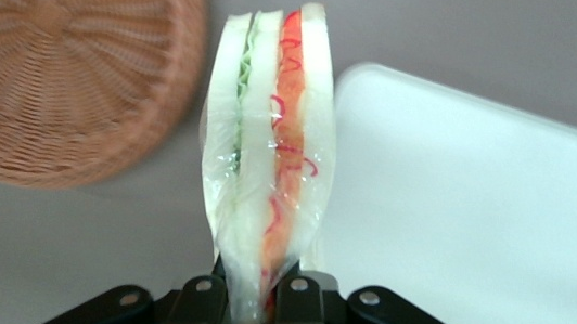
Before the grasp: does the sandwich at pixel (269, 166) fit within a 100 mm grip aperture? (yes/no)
yes

